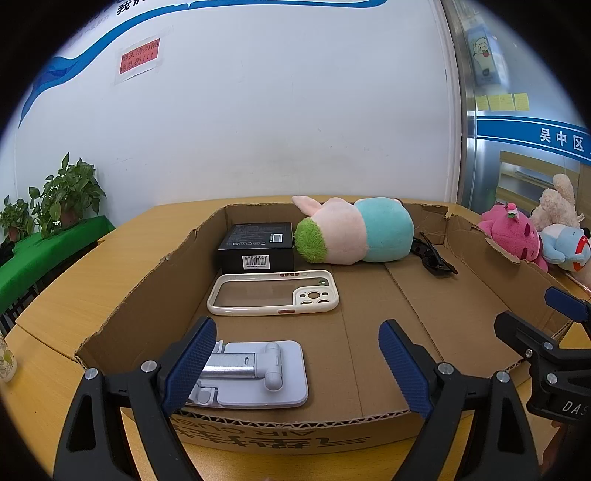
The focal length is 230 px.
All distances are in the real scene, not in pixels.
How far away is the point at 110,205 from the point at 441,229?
1.28m

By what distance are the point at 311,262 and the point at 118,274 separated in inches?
13.55

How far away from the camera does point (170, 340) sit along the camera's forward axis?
0.18 metres

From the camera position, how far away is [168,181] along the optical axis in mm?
789

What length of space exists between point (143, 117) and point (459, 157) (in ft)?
4.52

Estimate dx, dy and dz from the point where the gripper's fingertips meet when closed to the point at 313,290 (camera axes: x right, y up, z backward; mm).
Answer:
(20, -6, -140)

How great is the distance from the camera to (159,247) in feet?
1.37

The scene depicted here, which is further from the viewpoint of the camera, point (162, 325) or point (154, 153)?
point (154, 153)

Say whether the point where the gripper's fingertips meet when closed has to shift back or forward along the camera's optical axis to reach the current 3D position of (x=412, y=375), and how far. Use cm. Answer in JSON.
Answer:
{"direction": "back", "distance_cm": 6.2}

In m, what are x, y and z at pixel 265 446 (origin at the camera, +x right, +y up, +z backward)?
(-0.017, -0.099, -0.087)

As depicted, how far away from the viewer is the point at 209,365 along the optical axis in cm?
14.7

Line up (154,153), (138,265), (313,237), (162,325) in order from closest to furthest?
(162,325)
(313,237)
(138,265)
(154,153)

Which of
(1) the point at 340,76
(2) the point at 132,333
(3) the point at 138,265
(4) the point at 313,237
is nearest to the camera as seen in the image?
(2) the point at 132,333

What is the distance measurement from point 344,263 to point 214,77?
2.729ft

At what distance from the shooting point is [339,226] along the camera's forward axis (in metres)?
0.29

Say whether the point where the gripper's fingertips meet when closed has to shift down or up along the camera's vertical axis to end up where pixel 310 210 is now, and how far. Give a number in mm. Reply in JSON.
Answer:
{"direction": "up", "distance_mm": 99}

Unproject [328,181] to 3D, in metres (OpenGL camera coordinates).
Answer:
(0.120, 0.282, -0.821)

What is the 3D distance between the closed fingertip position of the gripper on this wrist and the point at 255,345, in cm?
7.2

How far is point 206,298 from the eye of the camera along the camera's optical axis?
0.26m

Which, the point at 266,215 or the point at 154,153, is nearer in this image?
the point at 266,215

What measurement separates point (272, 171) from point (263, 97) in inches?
11.50

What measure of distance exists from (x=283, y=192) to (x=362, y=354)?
737mm

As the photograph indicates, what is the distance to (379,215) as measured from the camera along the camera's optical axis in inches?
11.54

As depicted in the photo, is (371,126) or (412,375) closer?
(412,375)

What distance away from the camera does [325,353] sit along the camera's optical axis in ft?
0.62

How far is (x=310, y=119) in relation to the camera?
713mm

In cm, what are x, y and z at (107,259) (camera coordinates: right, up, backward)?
(-41.1, -0.8, -36.6)
